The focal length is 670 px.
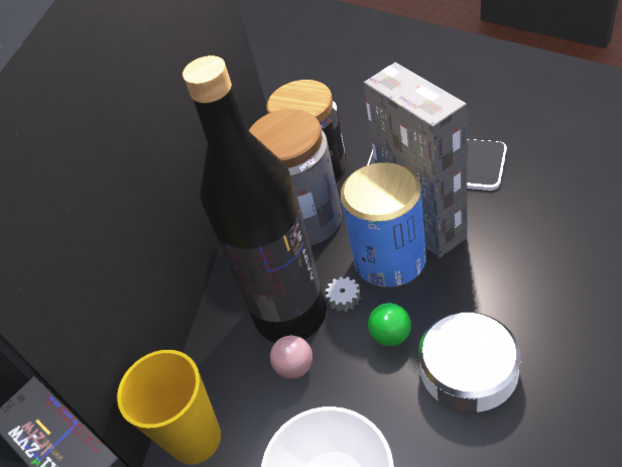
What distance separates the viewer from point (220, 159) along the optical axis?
50.2 cm

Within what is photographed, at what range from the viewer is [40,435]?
16.39 inches

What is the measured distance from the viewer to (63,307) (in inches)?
18.86

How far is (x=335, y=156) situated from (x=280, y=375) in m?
0.268

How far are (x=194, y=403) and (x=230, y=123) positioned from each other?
0.725ft

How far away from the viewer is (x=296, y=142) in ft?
2.124

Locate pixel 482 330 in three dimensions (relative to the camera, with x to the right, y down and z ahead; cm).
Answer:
(15.0, 8.5, 59.5)

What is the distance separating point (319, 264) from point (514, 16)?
1.470 metres

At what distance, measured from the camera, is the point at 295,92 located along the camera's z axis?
0.745 meters

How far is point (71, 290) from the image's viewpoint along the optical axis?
1.601 ft

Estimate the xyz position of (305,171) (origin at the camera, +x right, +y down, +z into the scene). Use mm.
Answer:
(-5, -60, 652)

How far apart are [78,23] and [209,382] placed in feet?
1.140

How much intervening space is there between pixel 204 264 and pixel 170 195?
0.359ft

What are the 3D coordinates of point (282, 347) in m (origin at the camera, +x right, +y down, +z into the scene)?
(-0.026, 0.104, 0.613)

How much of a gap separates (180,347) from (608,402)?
0.392 meters

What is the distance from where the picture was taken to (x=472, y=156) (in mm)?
770

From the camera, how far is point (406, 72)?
614 mm

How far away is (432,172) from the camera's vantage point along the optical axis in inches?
23.87
